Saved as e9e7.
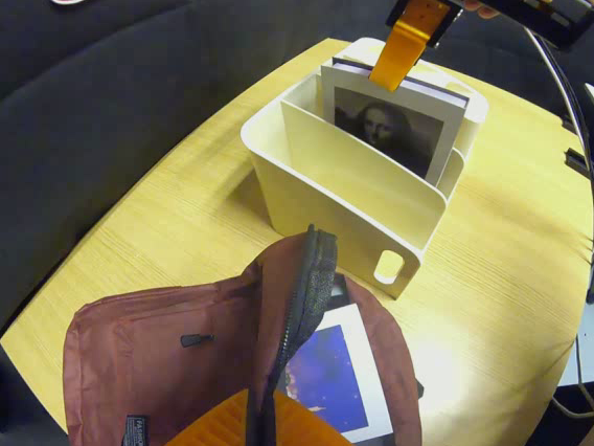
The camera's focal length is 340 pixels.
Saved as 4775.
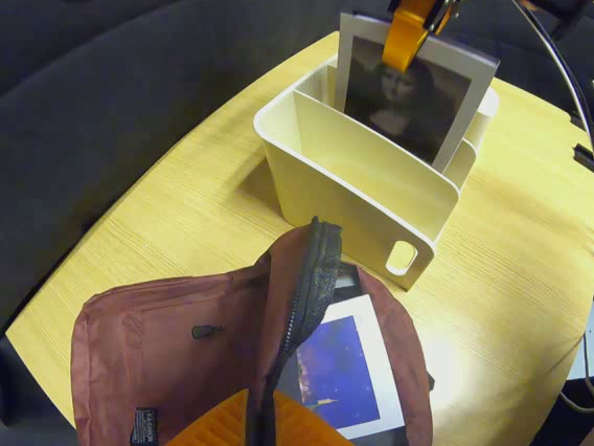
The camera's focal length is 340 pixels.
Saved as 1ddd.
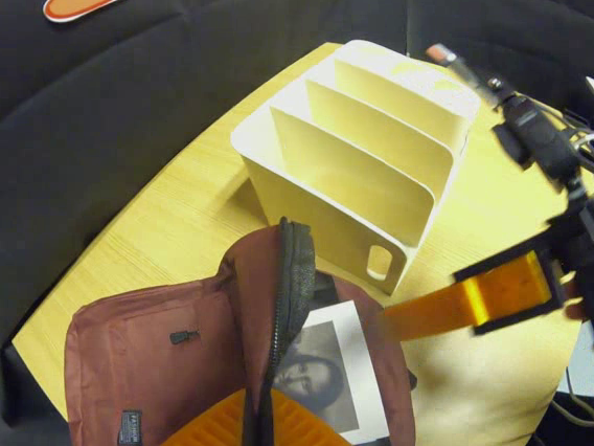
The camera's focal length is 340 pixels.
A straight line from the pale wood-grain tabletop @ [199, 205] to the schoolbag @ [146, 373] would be 13.3 inches long.
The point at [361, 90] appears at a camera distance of 20.5 inches.
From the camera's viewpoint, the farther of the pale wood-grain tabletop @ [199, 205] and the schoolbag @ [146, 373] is the pale wood-grain tabletop.
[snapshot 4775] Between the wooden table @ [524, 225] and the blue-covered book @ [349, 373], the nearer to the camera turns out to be the blue-covered book.
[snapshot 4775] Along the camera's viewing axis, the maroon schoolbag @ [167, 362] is 12.2 inches out.
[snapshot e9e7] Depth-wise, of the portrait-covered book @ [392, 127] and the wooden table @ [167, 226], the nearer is the portrait-covered book.
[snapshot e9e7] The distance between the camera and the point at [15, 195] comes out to 12.8 inches.
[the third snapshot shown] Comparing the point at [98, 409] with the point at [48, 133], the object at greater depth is the point at [48, 133].
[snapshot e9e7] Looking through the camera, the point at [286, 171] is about 13.7 inches away.
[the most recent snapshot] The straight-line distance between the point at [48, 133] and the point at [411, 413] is 23.2 inches.
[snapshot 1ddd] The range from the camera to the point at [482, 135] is 24.3 inches.
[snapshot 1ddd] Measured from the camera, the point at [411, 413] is 11.5 inches away.
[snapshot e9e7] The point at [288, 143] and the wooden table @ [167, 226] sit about 9.6 inches from each other.
